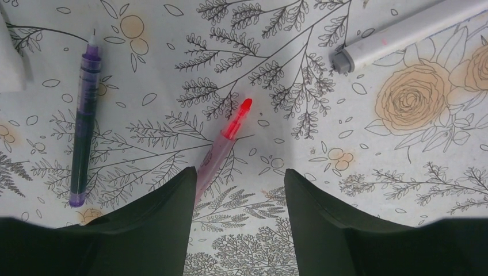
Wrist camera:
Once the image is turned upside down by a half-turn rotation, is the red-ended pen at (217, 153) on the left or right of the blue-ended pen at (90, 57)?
left
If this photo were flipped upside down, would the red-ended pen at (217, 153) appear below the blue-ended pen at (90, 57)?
no
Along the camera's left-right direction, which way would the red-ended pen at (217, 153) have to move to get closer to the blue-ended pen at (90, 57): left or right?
left
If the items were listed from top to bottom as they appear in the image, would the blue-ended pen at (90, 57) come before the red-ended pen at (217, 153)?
yes
